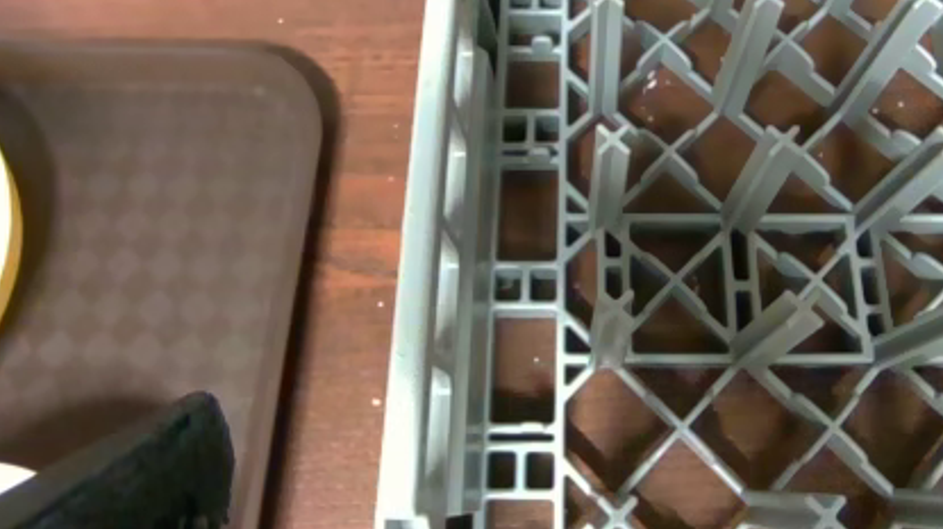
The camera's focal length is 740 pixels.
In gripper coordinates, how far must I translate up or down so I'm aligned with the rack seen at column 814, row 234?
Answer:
For the arm to point straight at the rack seen at column 814, row 234, its up/down shift in gripper coordinates is 7.0 centimeters down.
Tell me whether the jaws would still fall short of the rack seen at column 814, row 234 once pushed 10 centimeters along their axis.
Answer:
yes
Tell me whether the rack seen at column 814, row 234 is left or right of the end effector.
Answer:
For alignment with the rack seen at column 814, row 234, the direction of travel is right.
